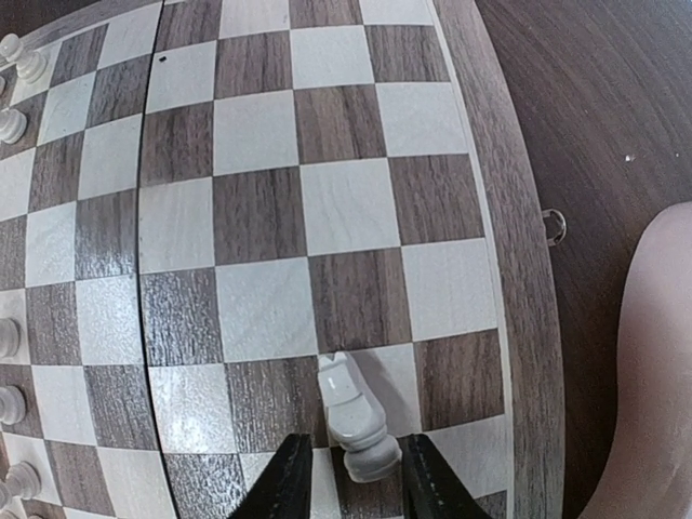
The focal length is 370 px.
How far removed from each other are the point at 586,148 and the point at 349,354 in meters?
0.153

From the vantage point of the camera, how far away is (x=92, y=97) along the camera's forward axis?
118 millimetres

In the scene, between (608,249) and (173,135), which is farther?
(608,249)

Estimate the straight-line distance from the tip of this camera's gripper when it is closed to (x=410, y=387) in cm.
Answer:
2.8

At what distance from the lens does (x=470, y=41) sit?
13.1cm

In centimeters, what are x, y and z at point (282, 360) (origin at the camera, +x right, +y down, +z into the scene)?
(-2.1, 3.2, 10.9)

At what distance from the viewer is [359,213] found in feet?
0.383

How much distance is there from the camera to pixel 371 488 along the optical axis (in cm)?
10.4

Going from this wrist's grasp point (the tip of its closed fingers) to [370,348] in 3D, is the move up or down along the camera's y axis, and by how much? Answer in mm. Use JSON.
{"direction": "up", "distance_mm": 26}

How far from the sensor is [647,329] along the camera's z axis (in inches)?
4.95

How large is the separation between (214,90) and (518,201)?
11.8 centimetres

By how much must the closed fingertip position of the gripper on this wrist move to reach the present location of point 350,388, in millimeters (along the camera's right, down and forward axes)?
(-2, -17, 7)

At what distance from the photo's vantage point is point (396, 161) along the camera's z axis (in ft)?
0.394

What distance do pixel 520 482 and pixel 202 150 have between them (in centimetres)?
16.4

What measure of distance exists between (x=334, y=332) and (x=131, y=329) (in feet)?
0.226

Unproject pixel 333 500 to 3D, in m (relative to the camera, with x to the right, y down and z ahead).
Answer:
(-0.006, 0.080, 0.102)

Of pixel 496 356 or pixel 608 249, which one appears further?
pixel 608 249

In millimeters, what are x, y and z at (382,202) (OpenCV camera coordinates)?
(10, -17, 118)

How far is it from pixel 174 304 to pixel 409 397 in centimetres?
8.1

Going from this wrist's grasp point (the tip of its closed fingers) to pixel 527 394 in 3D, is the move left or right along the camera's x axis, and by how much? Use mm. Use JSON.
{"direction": "right", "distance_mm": 59}

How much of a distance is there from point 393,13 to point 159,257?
0.433ft

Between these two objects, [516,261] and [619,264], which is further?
[619,264]

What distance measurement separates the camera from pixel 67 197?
0.111 meters

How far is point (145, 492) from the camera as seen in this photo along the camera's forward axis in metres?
0.098

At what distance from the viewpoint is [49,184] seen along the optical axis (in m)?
0.112
